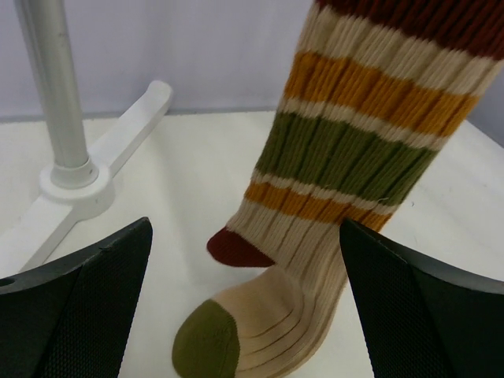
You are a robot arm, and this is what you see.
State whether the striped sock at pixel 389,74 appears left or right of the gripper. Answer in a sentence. To center on the striped sock at pixel 389,74, the arm must translate right.
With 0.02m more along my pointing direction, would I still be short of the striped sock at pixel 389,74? No.
